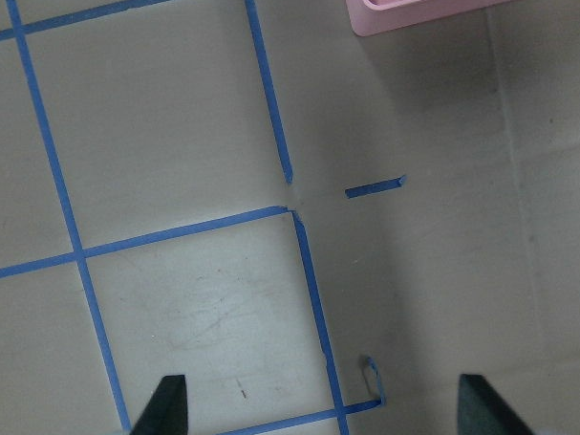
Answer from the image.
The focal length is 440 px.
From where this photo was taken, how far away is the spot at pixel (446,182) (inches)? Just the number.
18.7
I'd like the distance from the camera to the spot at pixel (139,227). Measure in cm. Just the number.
47.8
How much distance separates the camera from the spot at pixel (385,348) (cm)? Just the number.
49.1
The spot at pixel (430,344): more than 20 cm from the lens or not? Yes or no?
Yes
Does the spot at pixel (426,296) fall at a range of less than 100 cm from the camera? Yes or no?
Yes
